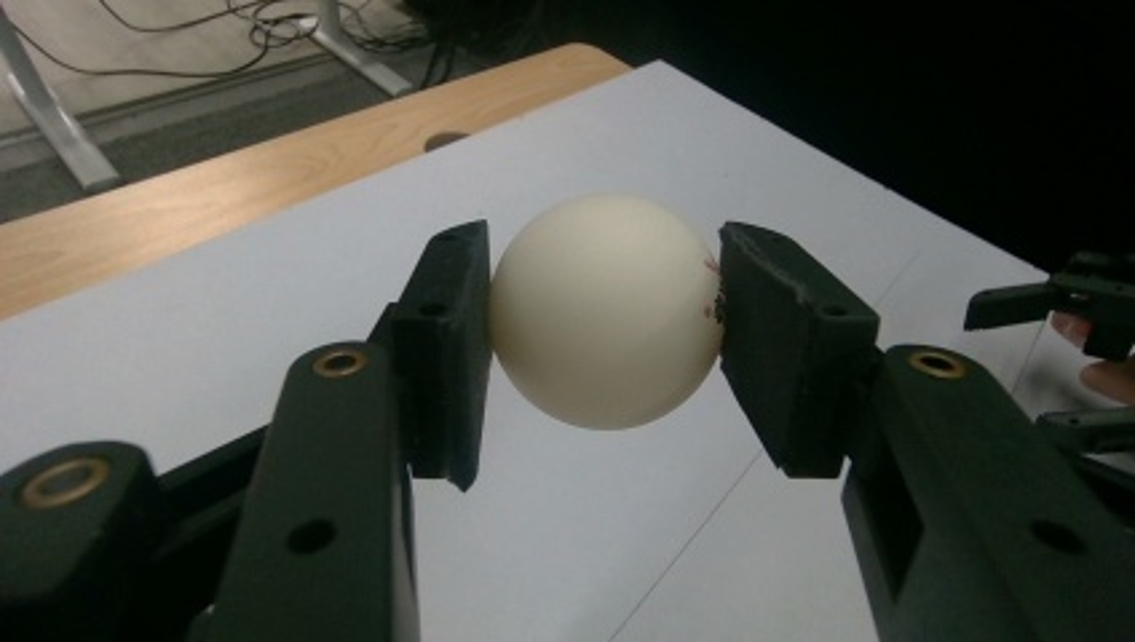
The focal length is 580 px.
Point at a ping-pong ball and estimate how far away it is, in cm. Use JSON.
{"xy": [603, 327], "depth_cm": 10.2}
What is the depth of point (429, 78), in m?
1.791
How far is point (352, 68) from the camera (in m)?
1.763
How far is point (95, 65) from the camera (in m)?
1.555
